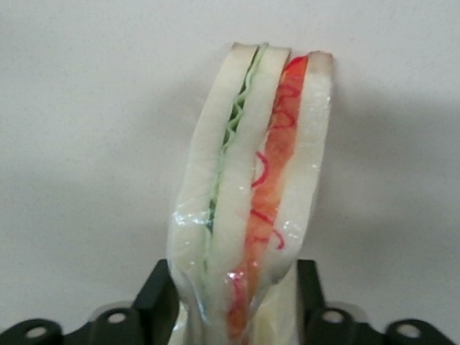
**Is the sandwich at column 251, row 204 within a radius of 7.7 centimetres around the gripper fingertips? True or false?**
True.

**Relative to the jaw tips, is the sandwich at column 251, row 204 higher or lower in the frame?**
Higher.

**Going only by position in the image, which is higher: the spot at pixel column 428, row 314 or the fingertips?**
The fingertips.

